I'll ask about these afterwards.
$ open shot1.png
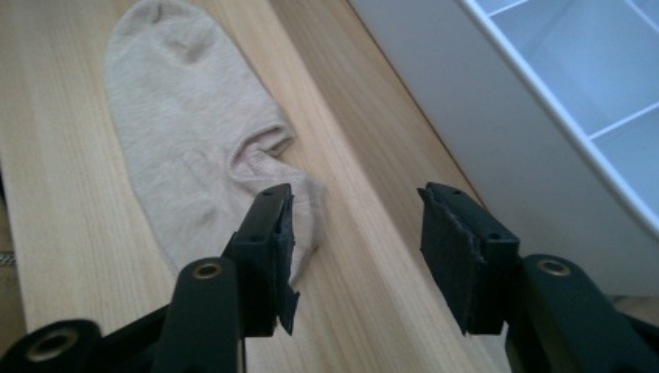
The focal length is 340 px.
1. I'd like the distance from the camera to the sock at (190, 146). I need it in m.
0.184 metres
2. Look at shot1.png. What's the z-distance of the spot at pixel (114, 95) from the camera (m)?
0.196 metres
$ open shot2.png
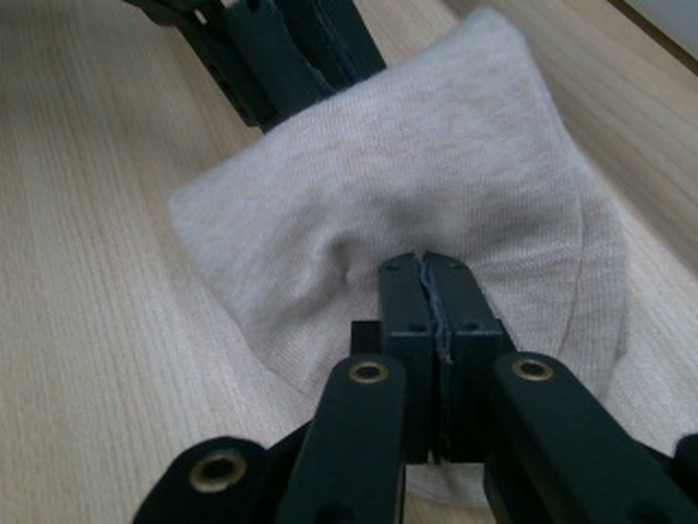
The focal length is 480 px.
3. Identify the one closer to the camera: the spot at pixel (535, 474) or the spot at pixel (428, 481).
the spot at pixel (535, 474)
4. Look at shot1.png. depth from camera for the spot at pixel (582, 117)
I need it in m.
0.177 metres
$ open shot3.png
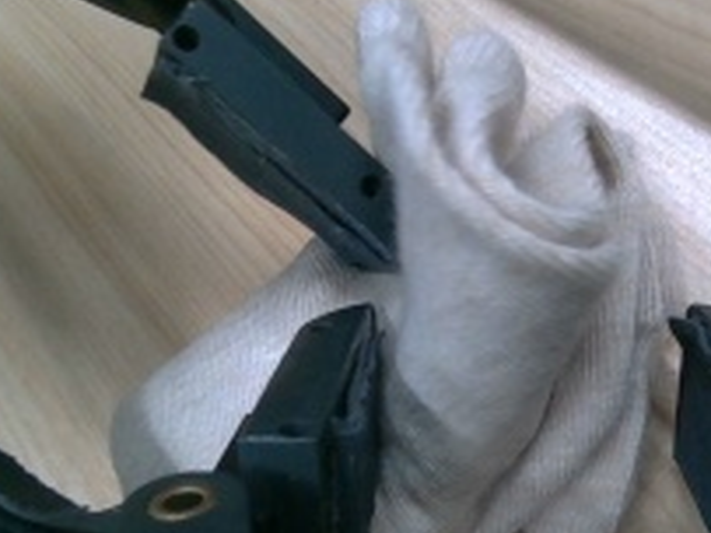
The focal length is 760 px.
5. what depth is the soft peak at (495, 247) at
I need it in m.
0.072 metres
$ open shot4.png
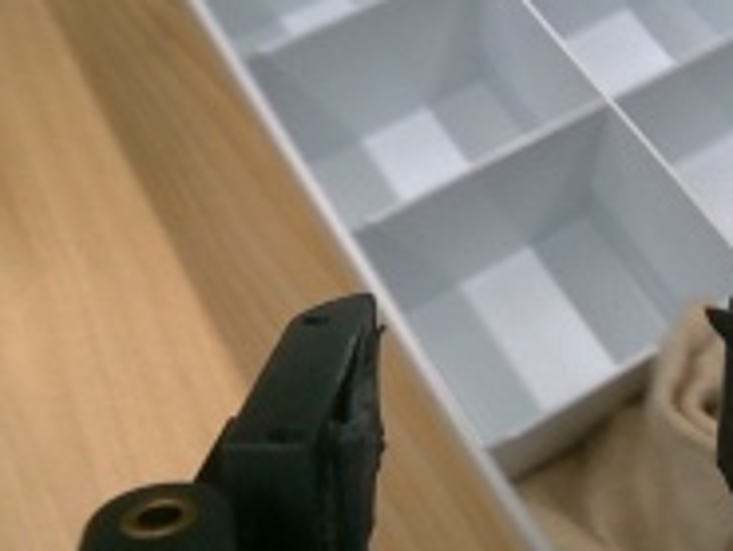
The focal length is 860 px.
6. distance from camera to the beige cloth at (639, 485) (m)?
0.185 metres
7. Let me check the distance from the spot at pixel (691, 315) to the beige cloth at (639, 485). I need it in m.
0.041 metres
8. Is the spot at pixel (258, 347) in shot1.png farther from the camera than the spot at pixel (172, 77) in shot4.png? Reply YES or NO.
NO
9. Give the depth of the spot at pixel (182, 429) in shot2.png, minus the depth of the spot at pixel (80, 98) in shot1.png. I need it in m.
-0.079 metres
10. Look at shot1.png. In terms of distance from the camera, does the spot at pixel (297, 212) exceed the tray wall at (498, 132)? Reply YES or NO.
YES
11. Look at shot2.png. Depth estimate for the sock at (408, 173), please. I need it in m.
0.090 metres
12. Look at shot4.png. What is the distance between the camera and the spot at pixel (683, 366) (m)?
0.166 metres
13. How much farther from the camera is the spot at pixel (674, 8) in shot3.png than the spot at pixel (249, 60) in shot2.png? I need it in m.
0.037 metres
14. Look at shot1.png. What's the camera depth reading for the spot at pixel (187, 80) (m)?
0.199 metres
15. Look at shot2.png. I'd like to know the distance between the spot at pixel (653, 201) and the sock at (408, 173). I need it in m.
0.076 metres
